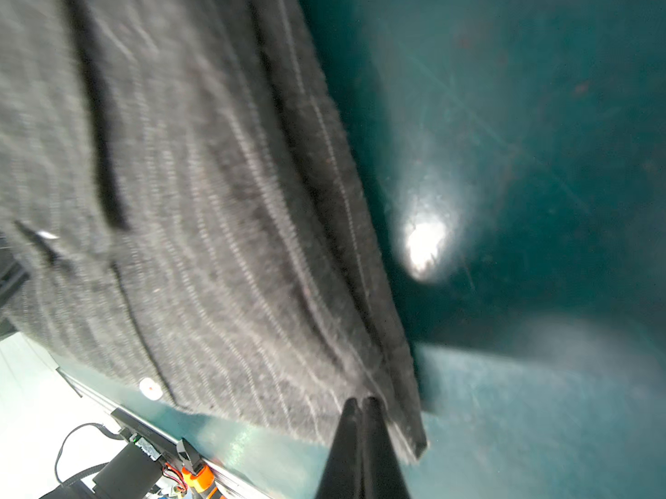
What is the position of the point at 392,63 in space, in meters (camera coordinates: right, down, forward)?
(0.013, -0.039, 0.067)

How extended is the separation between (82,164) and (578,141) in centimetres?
12.6

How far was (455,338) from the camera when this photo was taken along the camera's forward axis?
9.4 centimetres

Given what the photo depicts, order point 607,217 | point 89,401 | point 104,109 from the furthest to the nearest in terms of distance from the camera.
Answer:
point 89,401 → point 104,109 → point 607,217

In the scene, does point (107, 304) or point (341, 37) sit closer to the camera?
point (341, 37)

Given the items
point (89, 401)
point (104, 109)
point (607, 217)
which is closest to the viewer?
point (607, 217)

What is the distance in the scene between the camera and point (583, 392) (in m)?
0.080

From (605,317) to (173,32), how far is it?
0.359 ft

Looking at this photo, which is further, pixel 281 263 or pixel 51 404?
pixel 51 404

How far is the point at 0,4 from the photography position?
2.89 inches

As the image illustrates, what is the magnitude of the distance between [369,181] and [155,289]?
0.303 ft

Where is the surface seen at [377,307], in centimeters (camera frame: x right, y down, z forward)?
(1.4, 1.7, 9.6)

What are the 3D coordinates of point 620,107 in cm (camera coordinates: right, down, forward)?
(5.1, -2.3, 5.0)

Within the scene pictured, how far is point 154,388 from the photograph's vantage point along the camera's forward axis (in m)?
0.166

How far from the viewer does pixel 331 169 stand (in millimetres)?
82

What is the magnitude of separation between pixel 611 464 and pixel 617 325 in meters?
0.050

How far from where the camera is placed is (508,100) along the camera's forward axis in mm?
58

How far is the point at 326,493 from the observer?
6.2cm

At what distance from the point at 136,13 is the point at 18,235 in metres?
0.135

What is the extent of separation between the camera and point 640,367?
0.069 meters

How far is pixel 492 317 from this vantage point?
0.274 feet

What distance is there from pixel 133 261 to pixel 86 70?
0.062 metres

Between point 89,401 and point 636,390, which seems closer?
point 636,390
